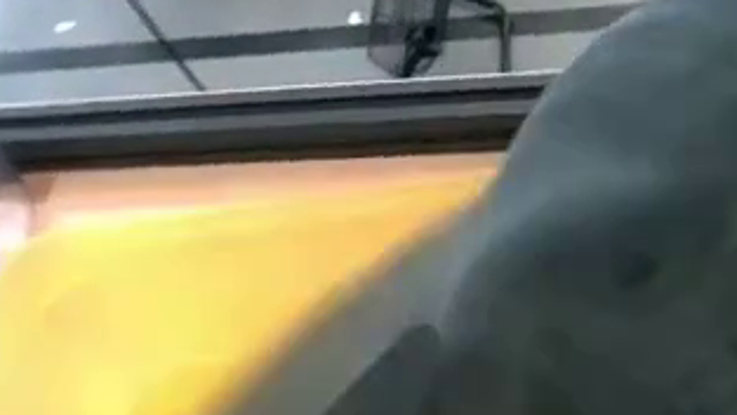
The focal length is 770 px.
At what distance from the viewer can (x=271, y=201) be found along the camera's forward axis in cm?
29.0

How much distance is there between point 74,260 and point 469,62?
4.515 feet

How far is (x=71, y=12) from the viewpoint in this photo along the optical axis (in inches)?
76.11

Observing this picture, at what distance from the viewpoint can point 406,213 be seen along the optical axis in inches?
10.12

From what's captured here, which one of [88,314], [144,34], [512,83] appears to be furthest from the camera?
[144,34]

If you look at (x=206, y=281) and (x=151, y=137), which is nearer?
(x=206, y=281)

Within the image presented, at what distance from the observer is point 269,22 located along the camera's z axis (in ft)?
5.725

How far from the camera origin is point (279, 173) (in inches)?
11.71

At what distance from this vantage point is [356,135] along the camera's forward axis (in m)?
0.295

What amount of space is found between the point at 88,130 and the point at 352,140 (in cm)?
10.6

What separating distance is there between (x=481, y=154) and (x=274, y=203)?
0.079 metres

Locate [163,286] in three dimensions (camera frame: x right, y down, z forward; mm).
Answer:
(-65, 25, 249)

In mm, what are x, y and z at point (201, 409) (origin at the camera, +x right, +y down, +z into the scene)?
(-50, 61, 233)

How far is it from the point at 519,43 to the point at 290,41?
19.46 inches

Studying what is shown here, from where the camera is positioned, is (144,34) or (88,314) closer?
(88,314)

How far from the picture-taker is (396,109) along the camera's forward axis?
0.957 ft

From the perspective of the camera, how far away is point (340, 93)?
301 millimetres

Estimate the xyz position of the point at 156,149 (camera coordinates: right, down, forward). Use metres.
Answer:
(-0.083, -0.023, 0.311)

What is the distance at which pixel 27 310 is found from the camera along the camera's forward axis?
8.60 inches

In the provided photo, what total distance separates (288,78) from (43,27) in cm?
70.8

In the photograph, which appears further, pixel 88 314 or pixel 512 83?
pixel 512 83

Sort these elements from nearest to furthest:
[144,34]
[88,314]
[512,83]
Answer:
[88,314]
[512,83]
[144,34]

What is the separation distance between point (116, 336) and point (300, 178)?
9.0 centimetres
